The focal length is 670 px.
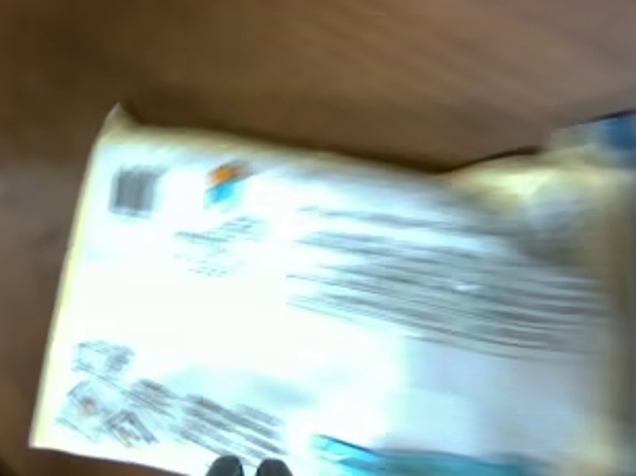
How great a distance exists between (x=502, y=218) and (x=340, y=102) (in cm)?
6.1

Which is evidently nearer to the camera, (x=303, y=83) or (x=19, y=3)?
(x=303, y=83)

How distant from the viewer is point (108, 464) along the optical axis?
32.4 cm

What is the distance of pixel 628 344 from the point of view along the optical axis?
0.175 metres

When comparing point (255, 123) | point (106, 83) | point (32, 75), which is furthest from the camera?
point (32, 75)

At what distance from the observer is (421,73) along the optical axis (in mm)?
191

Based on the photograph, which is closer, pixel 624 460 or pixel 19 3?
pixel 624 460

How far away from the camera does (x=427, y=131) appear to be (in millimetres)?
194

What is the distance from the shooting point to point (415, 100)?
19.4 centimetres

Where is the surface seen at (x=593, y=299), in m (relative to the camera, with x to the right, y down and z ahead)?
(0.068, 0.015, 0.175)

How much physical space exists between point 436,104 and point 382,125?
0.69 inches

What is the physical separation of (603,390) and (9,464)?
346 mm

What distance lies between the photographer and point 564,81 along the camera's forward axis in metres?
0.172

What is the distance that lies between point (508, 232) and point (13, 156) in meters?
0.240

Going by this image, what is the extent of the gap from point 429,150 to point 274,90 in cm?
5.7

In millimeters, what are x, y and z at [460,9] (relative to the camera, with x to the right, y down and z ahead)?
(37, -60, 181)

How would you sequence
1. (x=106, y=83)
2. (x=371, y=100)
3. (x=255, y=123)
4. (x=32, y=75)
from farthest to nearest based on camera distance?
(x=32, y=75), (x=106, y=83), (x=255, y=123), (x=371, y=100)

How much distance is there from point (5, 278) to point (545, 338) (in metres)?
0.277

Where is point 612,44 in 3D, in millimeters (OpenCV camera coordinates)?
(68, -45, 164)

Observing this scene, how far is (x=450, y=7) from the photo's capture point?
0.183 m

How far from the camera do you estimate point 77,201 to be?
292 millimetres

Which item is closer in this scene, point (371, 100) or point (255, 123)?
point (371, 100)

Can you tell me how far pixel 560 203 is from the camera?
175mm
